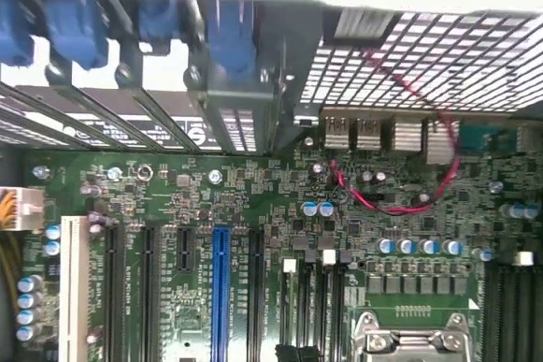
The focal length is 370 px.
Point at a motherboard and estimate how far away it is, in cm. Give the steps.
Pixel: (176, 265)
Opposite edges: (20, 297), (486, 269)
Size in pixels = √((486 − 20)² + (297 − 269)²) = 467 px
True size ≈ 27.3 cm
Depth = focal length × true size ÷ size in pixels = 370 × 27.3 ÷ 467 = 21.6 cm
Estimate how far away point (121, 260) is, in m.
0.214
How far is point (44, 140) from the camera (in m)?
0.189
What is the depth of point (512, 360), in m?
0.225
